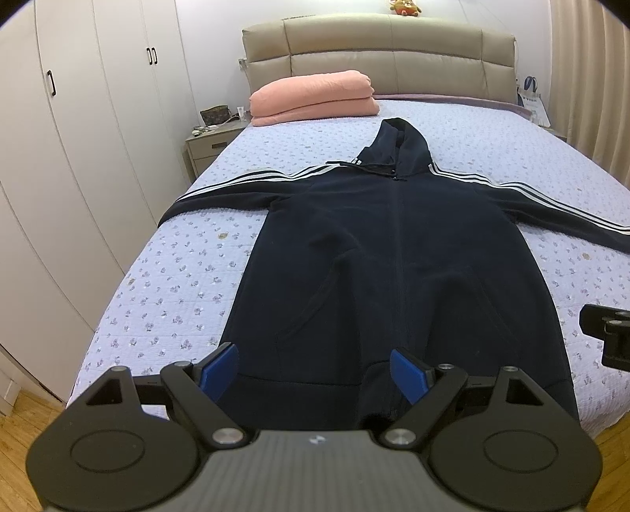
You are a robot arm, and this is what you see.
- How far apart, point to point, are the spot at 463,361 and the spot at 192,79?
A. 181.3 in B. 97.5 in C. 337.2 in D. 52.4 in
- B
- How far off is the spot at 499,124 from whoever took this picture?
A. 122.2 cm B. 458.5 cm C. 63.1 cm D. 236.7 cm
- A
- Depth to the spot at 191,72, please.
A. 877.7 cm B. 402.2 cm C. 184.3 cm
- C
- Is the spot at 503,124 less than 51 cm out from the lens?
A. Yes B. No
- B
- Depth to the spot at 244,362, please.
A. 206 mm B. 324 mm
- B
